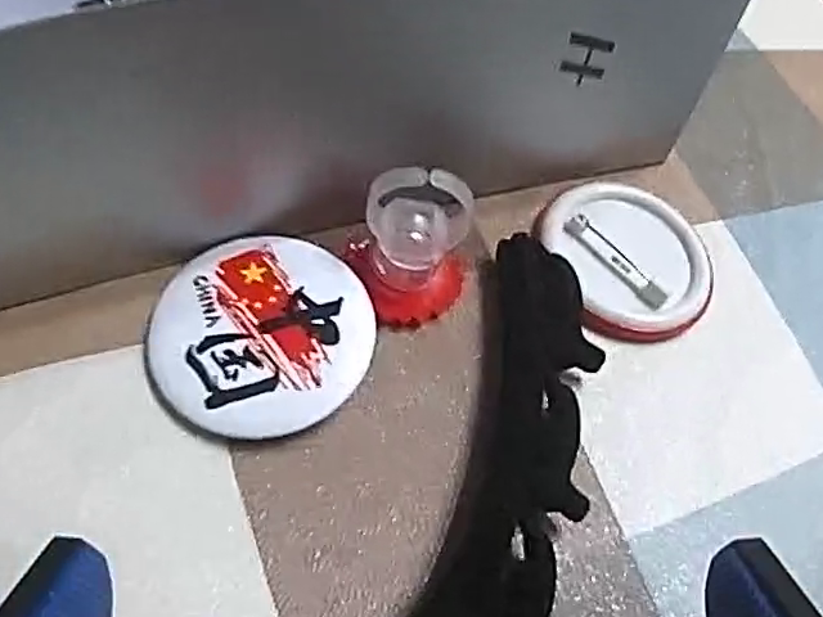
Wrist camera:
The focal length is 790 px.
<question>Compare the round badge at (x=260, y=333) and the grey box at (x=9, y=147). Which is longer in real life?</question>
<answer>The grey box</answer>
<question>Where the round badge at (x=260, y=333) is the reference, is the grey box at (x=9, y=147) right or left of it in the photo?</question>
<answer>Left</answer>
<question>If the robot picked up the round badge at (x=260, y=333) and carried it over to the grey box at (x=9, y=147), would it move up or down in the image?</question>
<answer>Up</answer>
